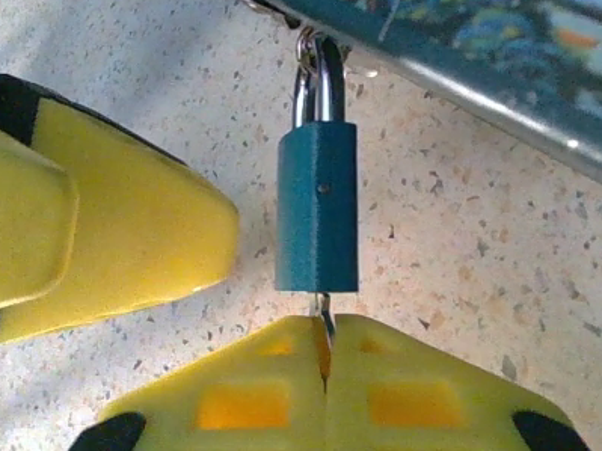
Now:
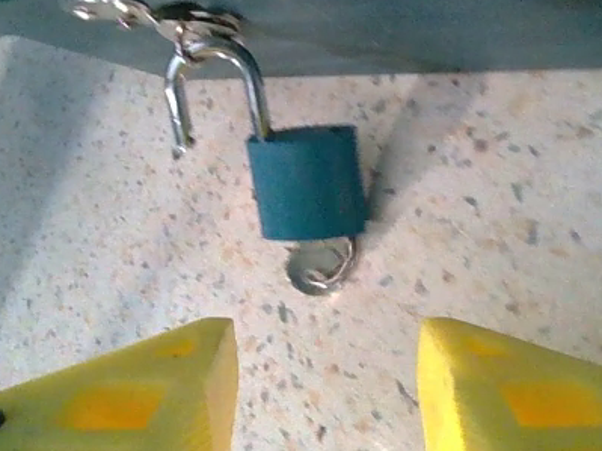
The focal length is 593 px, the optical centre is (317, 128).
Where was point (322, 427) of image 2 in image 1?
out of view
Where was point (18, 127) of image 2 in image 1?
[115, 9]
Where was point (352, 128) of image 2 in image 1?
moved
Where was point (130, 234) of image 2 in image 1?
hidden
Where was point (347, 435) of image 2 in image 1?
out of view
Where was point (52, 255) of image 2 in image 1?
hidden
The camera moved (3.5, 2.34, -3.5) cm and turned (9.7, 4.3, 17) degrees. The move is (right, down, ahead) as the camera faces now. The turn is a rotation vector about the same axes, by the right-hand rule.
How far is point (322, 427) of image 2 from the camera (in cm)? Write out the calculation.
Match in image 1: out of view, so can't triangulate
Depth by eye ≈ 13.6 cm
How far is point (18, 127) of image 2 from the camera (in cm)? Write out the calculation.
Match in image 1: (115, 9)
Lens distortion: small
Corrected for the turn = (115, 9) rotated by (-9.7, -4.3, -17) degrees = (55, 179)
Shift in y = 179 − 127 = 52 px
Pixels from centre = 179 − 128 = 51 px
Depth = (focal length × move down − pixels from centre × move ahead) ÷ shift = (593 × 2.34 − 51 × (-3.5)) ÷ 52 = (1387.62 − (-178.5)) ÷ 52 = 1566.12 ÷ 52 = 30.1 cm
